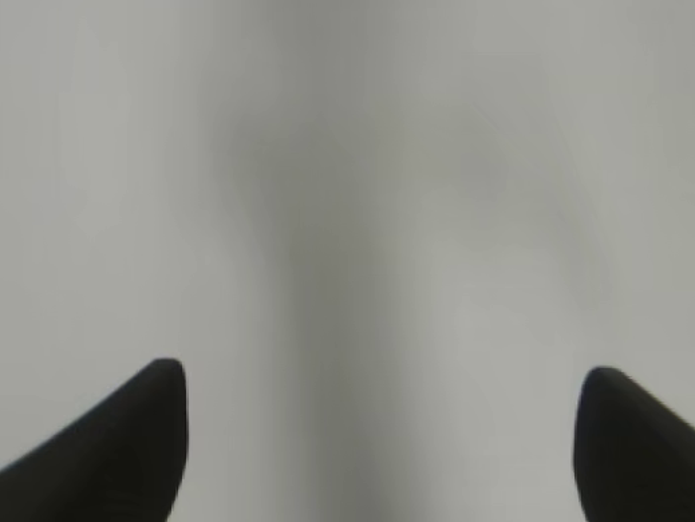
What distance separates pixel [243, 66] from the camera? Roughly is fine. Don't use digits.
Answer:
thirty centimetres
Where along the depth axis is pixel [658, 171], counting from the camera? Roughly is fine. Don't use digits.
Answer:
twenty-seven centimetres
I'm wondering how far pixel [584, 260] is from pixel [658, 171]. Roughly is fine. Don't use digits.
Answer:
five centimetres
